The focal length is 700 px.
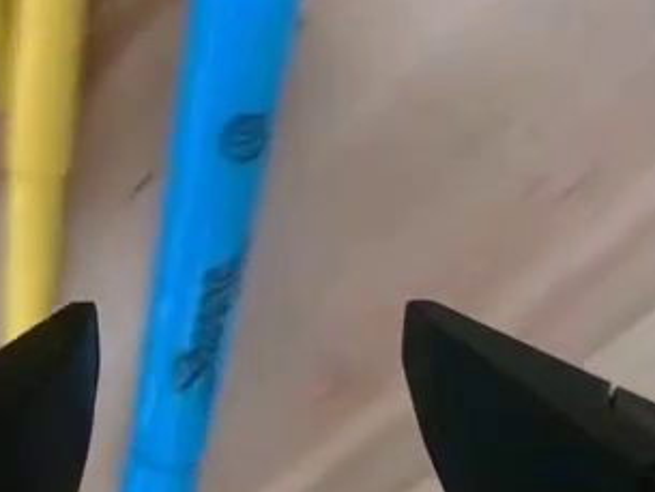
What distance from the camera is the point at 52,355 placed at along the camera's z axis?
0.261ft

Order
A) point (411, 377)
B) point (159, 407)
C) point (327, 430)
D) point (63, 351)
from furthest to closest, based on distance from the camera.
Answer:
point (327, 430)
point (159, 407)
point (411, 377)
point (63, 351)

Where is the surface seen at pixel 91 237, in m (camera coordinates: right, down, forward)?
(-0.046, -0.002, 0.131)

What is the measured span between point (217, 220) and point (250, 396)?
4.9cm

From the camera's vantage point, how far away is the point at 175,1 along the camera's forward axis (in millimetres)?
118

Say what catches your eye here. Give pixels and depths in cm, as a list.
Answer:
- blue marker (207, 254): 12.0 cm
- yellow marker (39, 125): 11.4 cm

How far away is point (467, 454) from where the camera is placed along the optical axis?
9.3 centimetres

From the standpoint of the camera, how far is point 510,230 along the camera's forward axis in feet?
0.478

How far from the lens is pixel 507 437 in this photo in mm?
84

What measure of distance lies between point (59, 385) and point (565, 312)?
11.0cm

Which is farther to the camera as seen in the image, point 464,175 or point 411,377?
point 464,175

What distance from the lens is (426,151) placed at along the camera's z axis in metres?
0.137

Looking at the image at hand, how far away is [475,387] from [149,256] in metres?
0.071

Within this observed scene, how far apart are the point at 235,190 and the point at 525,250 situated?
0.207ft

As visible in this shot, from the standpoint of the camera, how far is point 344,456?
160 mm

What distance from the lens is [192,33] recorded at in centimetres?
11.0

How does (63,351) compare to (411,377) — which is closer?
(63,351)

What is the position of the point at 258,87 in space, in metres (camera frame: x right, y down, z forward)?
(-0.011, -0.026, 0.112)
